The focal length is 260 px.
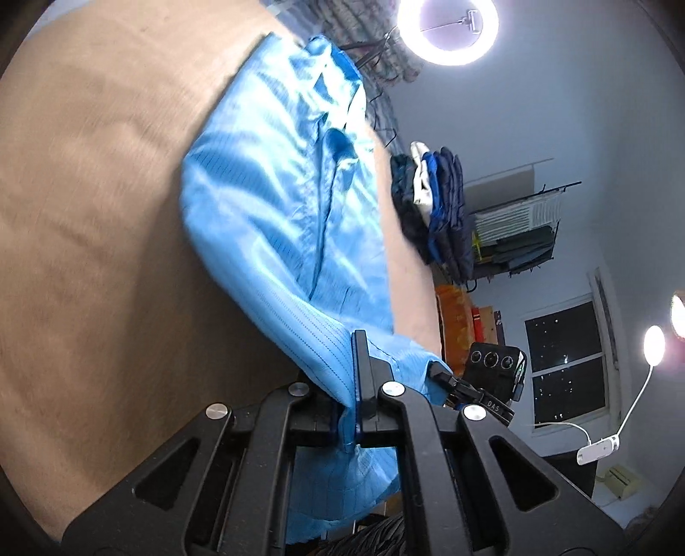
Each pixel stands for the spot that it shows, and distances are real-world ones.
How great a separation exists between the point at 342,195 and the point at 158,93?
0.832ft

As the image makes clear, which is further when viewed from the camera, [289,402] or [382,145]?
[382,145]

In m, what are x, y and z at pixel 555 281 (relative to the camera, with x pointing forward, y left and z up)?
(2.695, -2.830, -0.128)

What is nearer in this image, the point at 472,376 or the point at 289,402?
the point at 289,402

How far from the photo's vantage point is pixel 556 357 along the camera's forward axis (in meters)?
2.514

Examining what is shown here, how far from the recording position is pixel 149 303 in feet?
0.407

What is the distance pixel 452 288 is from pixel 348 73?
174.2 centimetres

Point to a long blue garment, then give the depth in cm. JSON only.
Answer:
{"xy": [274, 205], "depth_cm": 22.8}

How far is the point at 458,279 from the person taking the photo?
72.9cm

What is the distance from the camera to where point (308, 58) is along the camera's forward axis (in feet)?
1.124

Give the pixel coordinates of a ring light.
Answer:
[448, 31]

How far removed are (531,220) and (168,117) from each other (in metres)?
2.627

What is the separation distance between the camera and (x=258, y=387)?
179mm

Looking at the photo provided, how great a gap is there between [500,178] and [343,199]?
238.6 centimetres

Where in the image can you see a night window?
[569, 355]

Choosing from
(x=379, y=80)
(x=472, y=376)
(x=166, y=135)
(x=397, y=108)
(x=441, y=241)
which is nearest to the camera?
(x=166, y=135)

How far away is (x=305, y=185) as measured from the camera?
276mm

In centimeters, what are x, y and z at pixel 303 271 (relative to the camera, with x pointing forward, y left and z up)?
(24.1, 3.6, 0.1)

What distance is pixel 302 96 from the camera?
29.5 cm

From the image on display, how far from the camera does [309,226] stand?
0.855ft
